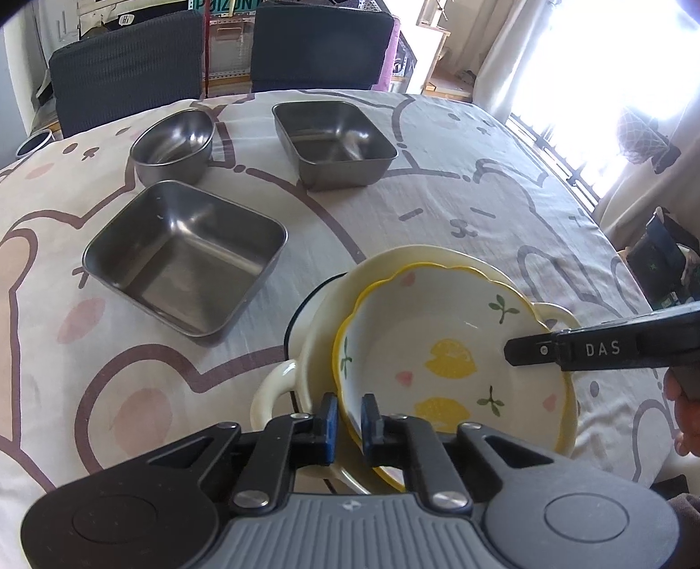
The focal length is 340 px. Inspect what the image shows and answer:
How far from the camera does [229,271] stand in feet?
0.848

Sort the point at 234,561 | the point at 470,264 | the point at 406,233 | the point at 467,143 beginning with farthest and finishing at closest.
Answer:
the point at 467,143, the point at 406,233, the point at 470,264, the point at 234,561

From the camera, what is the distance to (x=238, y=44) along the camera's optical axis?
144.8 cm

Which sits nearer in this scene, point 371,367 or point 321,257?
point 371,367

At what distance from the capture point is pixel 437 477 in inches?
2.50

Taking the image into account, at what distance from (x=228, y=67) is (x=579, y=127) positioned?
2.476 metres

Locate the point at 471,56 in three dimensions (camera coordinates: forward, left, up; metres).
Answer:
(2.374, -1.071, 2.086)

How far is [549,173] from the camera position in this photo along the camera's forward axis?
51.7 cm

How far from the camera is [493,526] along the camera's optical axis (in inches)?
1.78

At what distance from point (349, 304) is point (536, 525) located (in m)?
0.153

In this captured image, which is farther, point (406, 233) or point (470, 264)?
point (406, 233)

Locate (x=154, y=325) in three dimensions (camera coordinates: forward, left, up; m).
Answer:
(0.219, 0.146, -0.027)

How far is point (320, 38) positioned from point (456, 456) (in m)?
1.013

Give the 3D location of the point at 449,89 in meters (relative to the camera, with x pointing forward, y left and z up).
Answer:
(2.245, -0.764, 1.553)

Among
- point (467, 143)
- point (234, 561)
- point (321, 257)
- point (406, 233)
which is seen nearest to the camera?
point (234, 561)

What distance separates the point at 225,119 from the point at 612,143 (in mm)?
2554

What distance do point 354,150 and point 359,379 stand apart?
0.300 meters

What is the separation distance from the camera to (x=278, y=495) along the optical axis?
0.057 meters

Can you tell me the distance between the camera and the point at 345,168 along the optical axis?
31.2cm

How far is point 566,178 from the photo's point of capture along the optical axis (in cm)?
216.4

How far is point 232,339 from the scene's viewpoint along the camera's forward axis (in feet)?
0.750

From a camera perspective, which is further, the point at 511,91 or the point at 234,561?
the point at 511,91

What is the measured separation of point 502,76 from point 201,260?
282.6cm
